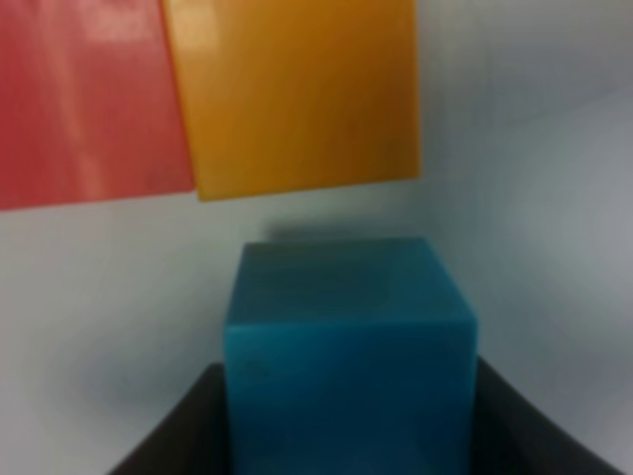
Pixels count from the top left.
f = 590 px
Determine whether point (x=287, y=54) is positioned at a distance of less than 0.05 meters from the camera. nope
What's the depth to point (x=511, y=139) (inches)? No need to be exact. 6 inches
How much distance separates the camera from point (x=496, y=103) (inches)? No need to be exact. 6 inches
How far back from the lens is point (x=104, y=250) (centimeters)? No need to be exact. 14 centimeters
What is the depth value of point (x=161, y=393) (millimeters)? 158 millimeters
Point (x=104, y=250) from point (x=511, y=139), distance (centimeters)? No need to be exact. 10 centimeters
